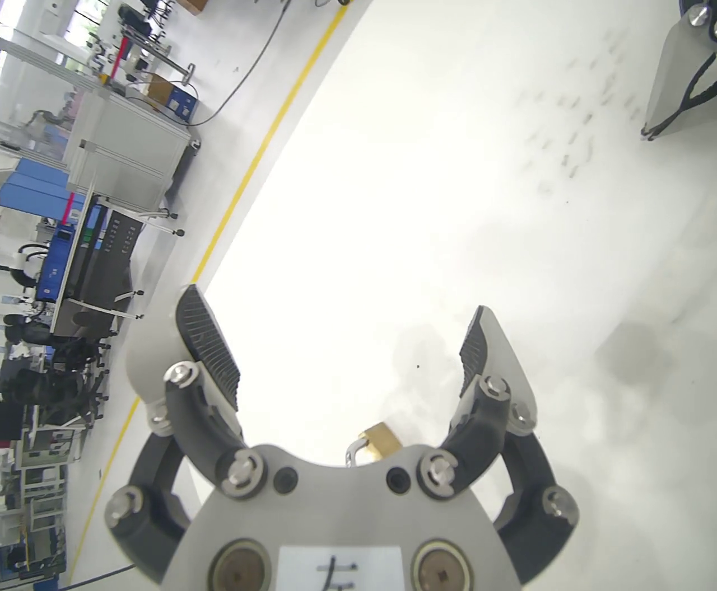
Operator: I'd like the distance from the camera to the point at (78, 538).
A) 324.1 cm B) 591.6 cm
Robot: A
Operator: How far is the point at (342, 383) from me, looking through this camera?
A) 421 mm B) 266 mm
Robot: B
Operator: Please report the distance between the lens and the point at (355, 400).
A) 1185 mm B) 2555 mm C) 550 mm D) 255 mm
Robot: D
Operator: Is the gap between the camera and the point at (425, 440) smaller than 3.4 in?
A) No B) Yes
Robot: A
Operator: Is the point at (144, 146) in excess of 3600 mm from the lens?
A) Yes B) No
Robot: B
